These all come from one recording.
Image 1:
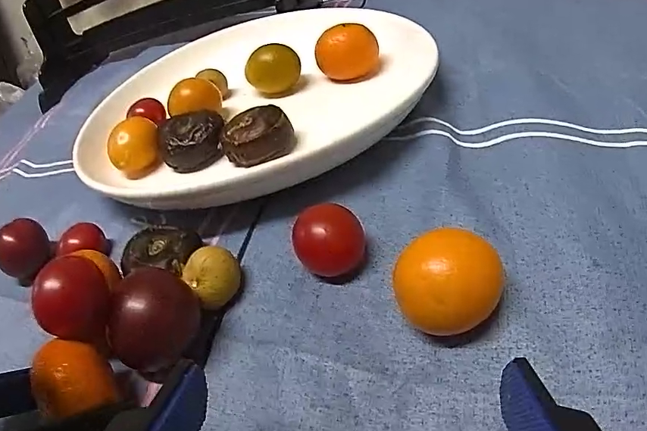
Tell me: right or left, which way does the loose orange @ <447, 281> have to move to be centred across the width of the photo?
left
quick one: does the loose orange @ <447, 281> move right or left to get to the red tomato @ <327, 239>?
left
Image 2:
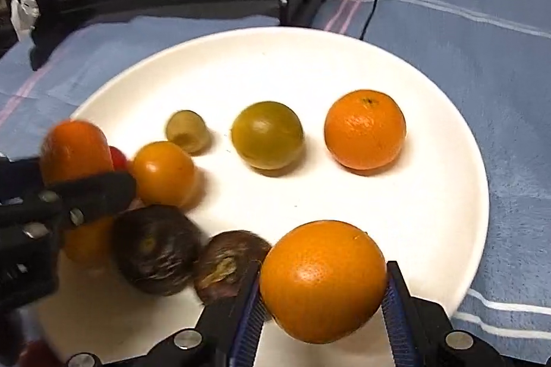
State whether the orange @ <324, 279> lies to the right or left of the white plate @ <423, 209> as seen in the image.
left
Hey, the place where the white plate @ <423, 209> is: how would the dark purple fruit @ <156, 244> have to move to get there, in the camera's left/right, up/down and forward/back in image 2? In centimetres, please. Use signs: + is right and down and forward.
[12.8, -1.4, 3.2]
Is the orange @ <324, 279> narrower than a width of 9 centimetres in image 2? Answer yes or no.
yes
